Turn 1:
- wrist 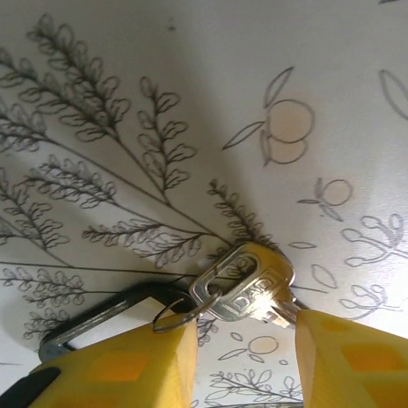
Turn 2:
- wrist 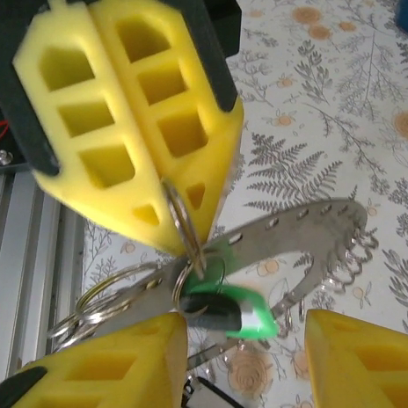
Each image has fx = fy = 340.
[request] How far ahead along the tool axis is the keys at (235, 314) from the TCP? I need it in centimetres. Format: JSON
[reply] {"answer_cm": 0.8}
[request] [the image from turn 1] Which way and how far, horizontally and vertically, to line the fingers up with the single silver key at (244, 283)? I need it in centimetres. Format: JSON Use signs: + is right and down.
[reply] {"right_cm": -0.1, "down_cm": -1.7}
